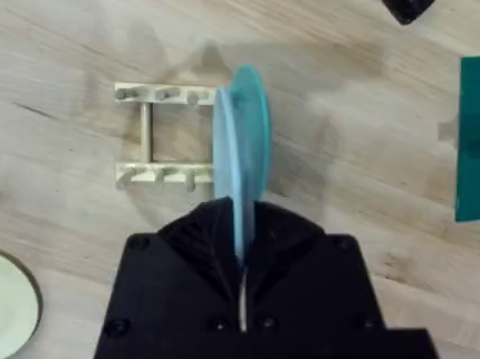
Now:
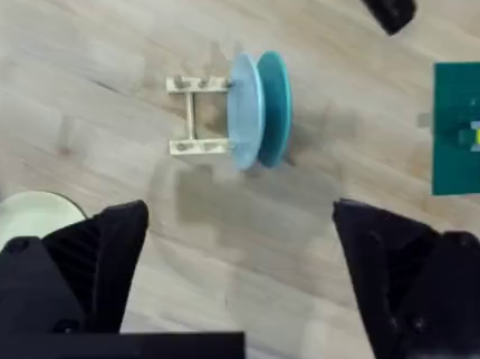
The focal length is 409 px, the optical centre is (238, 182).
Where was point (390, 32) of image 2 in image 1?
[403, 22]
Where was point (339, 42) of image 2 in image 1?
[338, 37]
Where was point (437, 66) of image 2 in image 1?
[464, 61]
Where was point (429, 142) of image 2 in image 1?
[453, 158]
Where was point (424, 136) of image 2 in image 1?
[447, 152]
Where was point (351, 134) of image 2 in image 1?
[354, 153]
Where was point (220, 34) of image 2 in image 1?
[181, 34]
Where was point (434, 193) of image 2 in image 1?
[458, 219]
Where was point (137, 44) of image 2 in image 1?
[73, 53]
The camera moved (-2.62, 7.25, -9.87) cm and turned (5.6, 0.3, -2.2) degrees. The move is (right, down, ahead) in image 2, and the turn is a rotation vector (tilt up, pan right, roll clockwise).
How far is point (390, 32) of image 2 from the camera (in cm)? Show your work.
Match in image 1: (403, 22)
Lens distortion: small
Without the rotation = (403, 22) rotated by (-5.6, -0.3, 2.2) degrees = (400, 73)
Parallax in y = 73 - 32 = 41 px
Pixels from centre = 73 - 182 = -109 px
Depth = (focal length * move down - pixels from centre * move ahead) / parallax = (409 * 7.25 - (-109) * (-9.87)) / 41 = (2965.25 - 1075.83) / 41 = 1889.42 / 41 = 46.1 cm
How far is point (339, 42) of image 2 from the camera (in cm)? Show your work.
Match in image 1: (338, 37)
Lens distortion: small
Without the rotation = (338, 37) rotated by (-5.6, -0.3, 2.2) degrees = (337, 85)
Parallax in y = 85 - 42 = 43 px
Pixels from centre = 85 - 182 = -97 px
Depth = (focal length * move down - pixels from centre * move ahead) / parallax = (409 * 7.25 - (-97) * (-9.87)) / 43 = (2965.25 - 957.39) / 43 = 2007.86 / 43 = 46.7 cm
